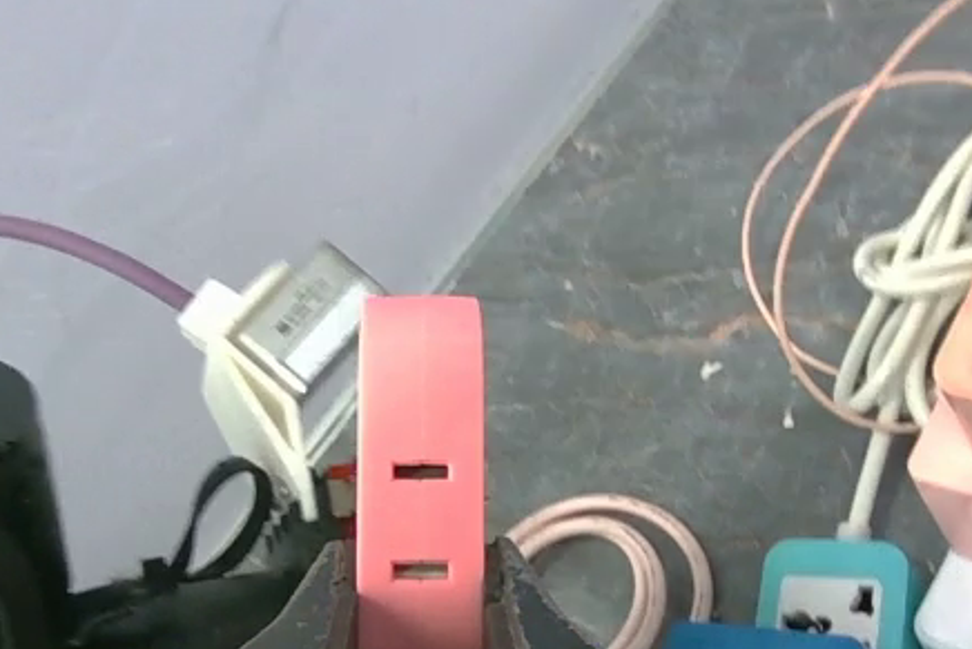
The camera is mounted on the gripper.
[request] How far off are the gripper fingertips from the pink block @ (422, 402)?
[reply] approx. 35 mm
